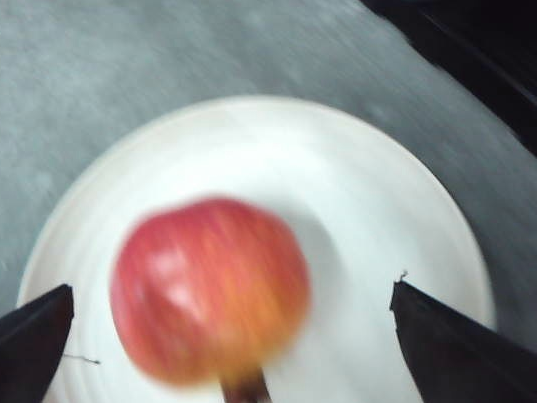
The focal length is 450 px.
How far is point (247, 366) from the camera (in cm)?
16.3
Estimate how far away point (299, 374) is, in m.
0.195
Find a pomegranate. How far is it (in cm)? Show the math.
Pixel: (210, 285)
Opposite edges: (170, 383), (246, 204)
Apparent size = sqrt((246 - 170)**2 + (383 - 204)**2) = 194 px
Physical size ~ 7.2 cm
Depth = focal length * physical size / apparent size = 450 * 7.2 / 194 = 16.7 cm
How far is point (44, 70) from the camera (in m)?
0.301
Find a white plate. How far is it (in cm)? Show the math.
Pixel: (370, 215)
Opposite edges: (29, 264), (483, 264)
Apparent size = 483 - 29 = 454 px
Physical size ~ 20.8 cm
Depth = focal length * physical size / apparent size = 450 * 20.8 / 454 = 20.6 cm
